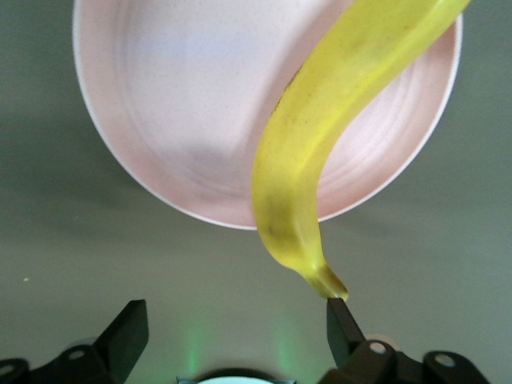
Prompt: Align with the pink plate at pixel (184, 79): left or right? Tell me briefly.
Response: Left, as far as I can tell.

Prompt: Is the banana at pixel (379, 36) less than 3 inches away from the gripper tips or not? Write 1 for yes and 0 for no.
Response: 0

Prompt: If we only count the gripper's forward direction, how far is the pink plate at pixel (184, 79) from the fingertips? Tell me briefly.
Response: Looks like 1.2 inches.

Prompt: From the end effector's own viewpoint, up or down to point at the pink plate at pixel (184, 79)? Tell me briefly.
Response: Up, in the image.

